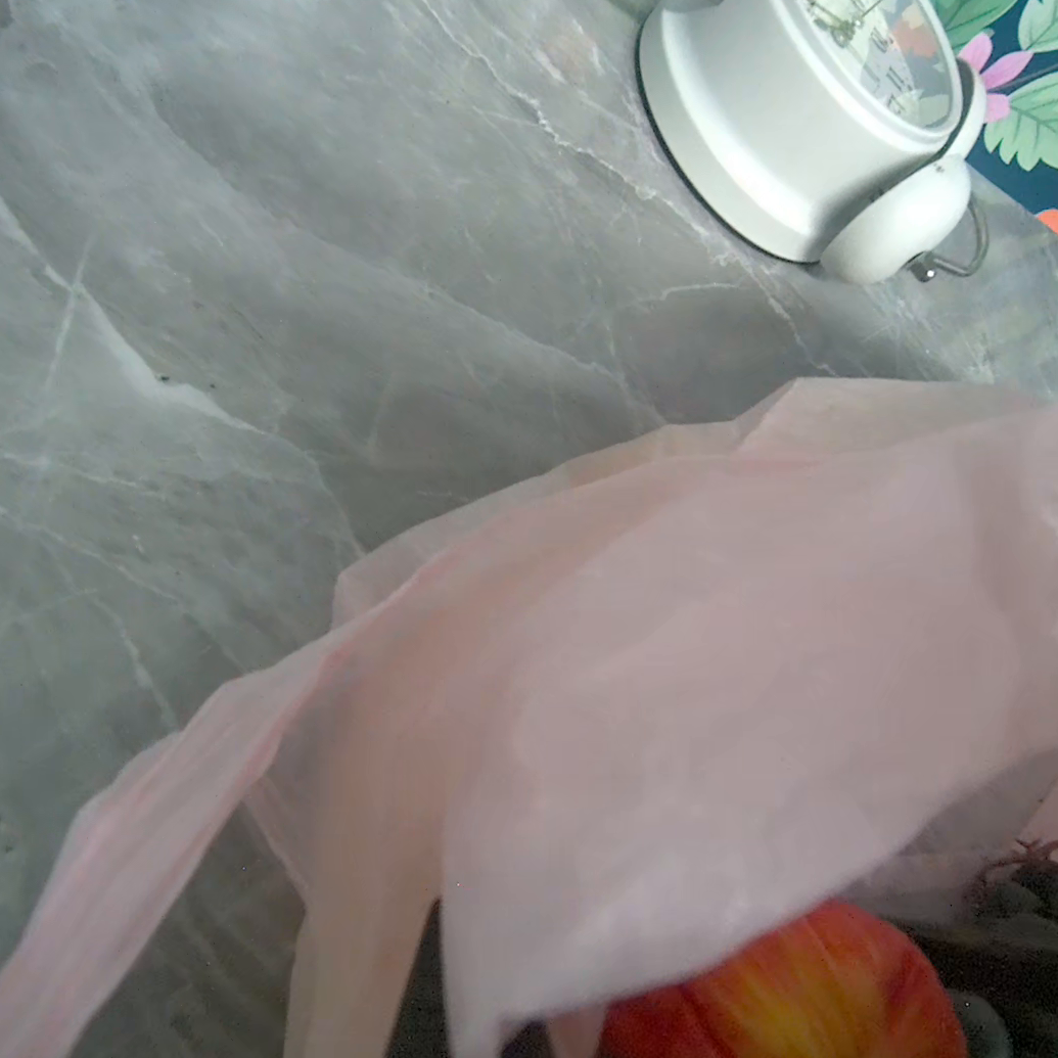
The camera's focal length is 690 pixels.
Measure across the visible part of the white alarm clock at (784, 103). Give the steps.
Real size: about 13.0 cm
Opposite edges: (646, 103), (983, 103)
Size in the image = 983 - 646 = 337 px
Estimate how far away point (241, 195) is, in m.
0.168
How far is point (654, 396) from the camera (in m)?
0.215
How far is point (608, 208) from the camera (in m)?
0.231
